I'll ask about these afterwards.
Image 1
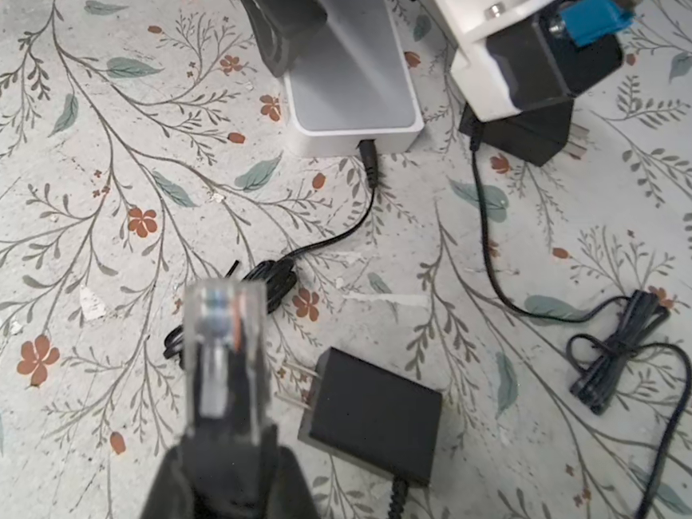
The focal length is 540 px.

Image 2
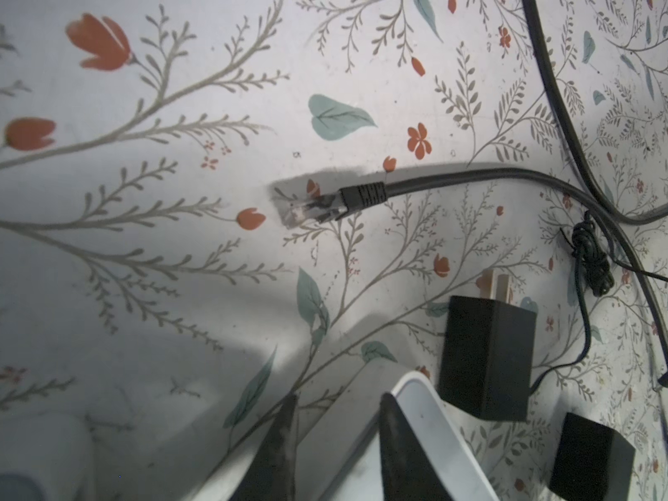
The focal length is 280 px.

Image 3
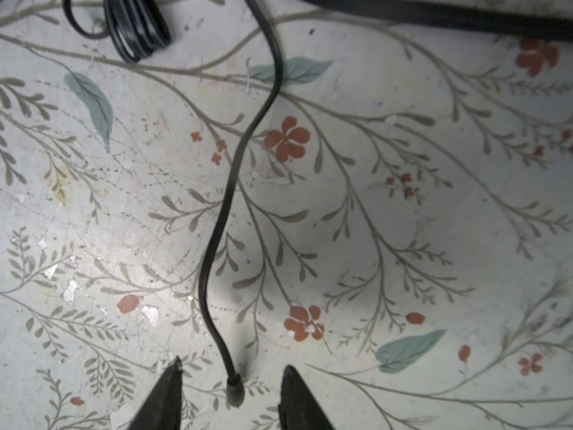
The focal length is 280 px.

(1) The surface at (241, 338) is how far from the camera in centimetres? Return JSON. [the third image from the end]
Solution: {"answer_cm": 8.1}
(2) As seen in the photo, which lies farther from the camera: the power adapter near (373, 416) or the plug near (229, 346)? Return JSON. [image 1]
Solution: {"answer": "power adapter"}
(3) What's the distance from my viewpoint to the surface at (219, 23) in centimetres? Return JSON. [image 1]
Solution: {"answer_cm": 30.0}
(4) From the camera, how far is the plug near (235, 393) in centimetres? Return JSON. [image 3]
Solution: {"answer_cm": 13.1}
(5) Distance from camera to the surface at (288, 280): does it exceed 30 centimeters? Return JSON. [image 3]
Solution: {"answer": false}
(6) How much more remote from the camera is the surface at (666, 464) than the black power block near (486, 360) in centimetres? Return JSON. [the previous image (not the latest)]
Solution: {"answer_cm": 13.7}
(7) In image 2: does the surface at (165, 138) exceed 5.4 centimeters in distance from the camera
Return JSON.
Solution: {"answer": true}
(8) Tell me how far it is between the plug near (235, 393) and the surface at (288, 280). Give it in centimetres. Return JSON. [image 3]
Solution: {"answer_cm": 6.0}
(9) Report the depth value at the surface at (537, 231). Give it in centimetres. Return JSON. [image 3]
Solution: {"answer_cm": 13.7}
